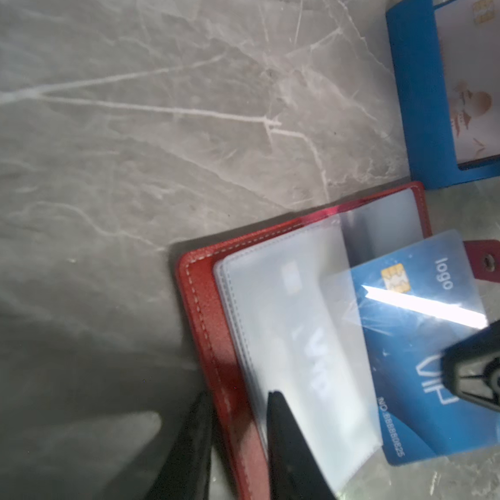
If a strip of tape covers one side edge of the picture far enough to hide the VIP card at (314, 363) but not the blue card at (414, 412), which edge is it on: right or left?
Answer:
Left.
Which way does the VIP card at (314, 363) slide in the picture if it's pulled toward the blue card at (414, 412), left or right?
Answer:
Right.
